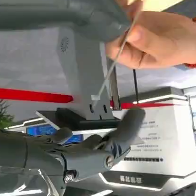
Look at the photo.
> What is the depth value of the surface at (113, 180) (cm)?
Approximately 607.6 centimetres.
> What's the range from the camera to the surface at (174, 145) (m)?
Approximately 4.960 metres.
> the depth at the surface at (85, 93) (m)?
Approximately 1.089 metres.
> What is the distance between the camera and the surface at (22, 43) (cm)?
Approximately 227.4 centimetres.
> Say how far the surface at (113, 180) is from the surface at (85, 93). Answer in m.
Approximately 5.584 metres.
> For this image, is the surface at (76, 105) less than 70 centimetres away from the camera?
No.
